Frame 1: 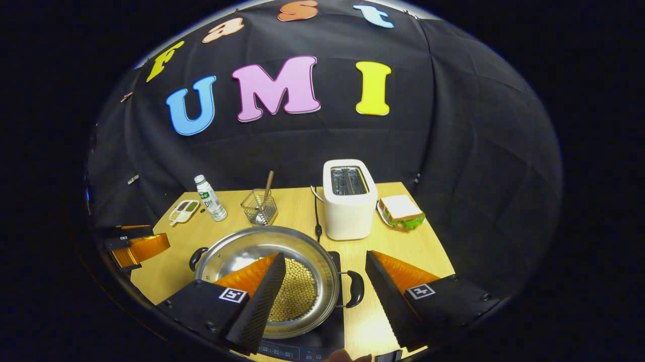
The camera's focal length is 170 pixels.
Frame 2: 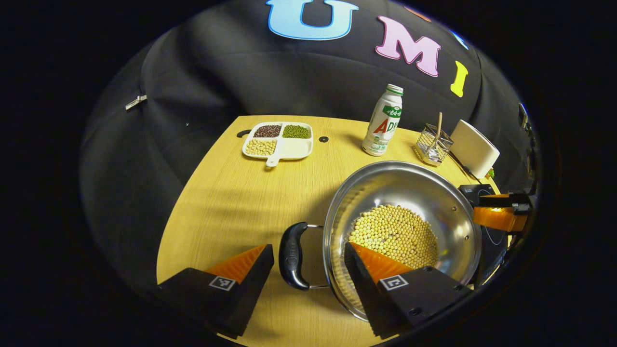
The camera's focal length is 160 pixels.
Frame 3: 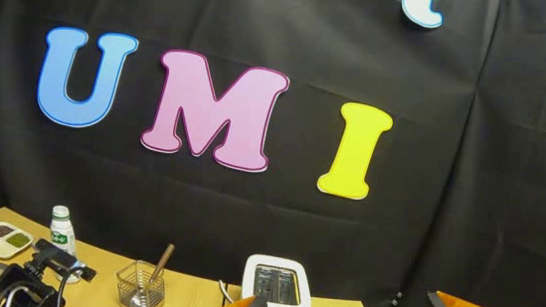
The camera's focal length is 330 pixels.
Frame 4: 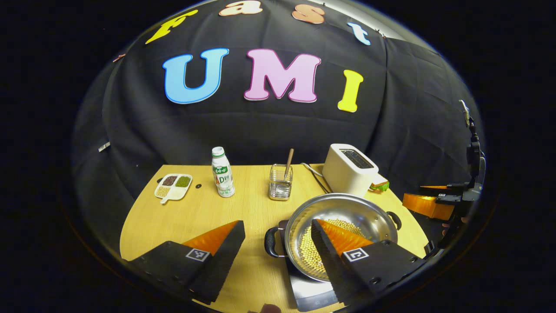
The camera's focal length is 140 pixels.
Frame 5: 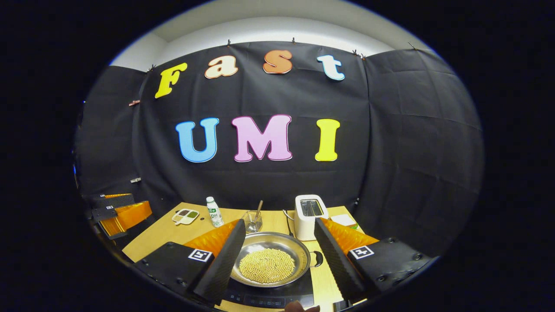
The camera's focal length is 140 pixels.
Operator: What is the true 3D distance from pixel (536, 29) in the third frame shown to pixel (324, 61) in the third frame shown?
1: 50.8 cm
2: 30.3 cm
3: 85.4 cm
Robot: 3
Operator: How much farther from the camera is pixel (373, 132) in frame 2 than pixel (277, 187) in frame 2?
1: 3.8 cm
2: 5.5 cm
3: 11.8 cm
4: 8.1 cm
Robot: 2
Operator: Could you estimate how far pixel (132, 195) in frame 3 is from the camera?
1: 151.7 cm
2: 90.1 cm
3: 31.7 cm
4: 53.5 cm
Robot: 2
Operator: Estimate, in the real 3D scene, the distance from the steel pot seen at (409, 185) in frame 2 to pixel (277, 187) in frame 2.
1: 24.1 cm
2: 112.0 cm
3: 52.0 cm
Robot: 1
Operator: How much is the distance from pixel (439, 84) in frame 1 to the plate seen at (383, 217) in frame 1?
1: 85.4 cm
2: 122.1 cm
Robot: 1
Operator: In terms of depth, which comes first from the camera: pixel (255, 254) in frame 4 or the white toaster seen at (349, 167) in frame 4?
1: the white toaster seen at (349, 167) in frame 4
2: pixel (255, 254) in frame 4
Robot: 2
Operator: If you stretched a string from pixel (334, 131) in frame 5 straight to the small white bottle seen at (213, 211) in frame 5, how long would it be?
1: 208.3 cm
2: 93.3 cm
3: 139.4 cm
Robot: 2
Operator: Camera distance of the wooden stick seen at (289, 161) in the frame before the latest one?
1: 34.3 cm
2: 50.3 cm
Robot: 2
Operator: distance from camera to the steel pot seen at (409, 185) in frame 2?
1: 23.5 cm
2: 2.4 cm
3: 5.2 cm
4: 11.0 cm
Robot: 1
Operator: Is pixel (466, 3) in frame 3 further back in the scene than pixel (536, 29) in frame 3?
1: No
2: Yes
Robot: 2
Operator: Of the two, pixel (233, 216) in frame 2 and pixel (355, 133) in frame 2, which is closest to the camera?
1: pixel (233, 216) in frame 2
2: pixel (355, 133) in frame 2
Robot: 1
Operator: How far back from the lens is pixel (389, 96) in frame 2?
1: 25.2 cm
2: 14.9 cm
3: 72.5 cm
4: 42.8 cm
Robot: 1
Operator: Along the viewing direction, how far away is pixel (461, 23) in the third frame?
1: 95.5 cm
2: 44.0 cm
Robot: 1
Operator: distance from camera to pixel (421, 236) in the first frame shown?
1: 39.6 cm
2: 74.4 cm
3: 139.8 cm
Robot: 1
